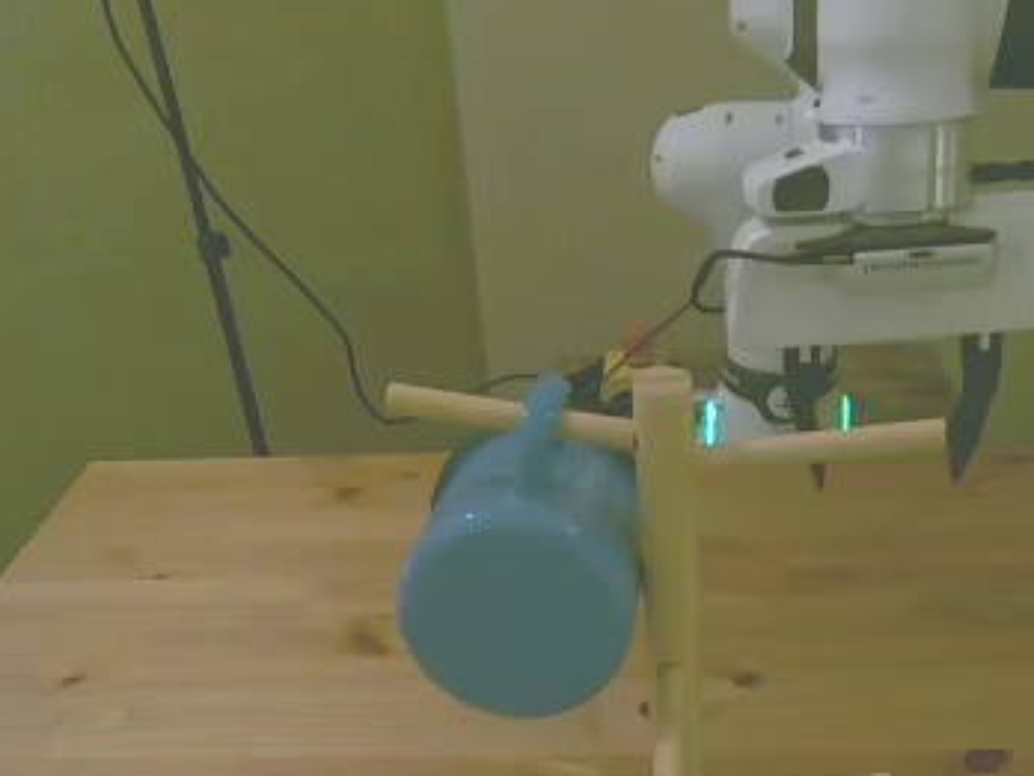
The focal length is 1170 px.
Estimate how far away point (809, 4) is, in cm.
65.4
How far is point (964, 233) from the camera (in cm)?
66.4
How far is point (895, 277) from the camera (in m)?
0.676
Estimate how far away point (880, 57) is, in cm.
60.6
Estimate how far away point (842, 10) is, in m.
0.607
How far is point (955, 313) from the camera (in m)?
0.684
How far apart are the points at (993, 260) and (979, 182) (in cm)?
4.4
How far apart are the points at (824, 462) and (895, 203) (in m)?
0.168
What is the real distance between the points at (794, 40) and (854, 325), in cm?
16.6
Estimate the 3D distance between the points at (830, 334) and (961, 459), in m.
0.121
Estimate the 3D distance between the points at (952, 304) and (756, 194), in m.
0.135
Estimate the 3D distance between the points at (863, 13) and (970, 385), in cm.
22.6
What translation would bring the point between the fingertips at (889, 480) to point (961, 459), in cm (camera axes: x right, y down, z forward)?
4.0, -1.2, -1.8
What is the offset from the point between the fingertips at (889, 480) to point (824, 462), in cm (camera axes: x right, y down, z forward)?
-4.5, -1.0, -1.6
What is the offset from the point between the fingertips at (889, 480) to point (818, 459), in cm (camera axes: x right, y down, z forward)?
-4.9, -1.2, -1.7
